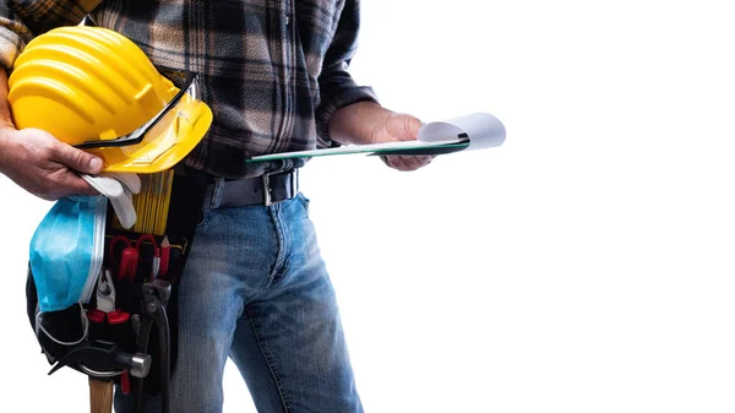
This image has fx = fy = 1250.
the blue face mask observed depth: 1.73 meters
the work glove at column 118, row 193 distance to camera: 1.69 meters
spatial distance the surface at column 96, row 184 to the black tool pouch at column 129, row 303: 0.24 meters
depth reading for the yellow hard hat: 1.69 meters
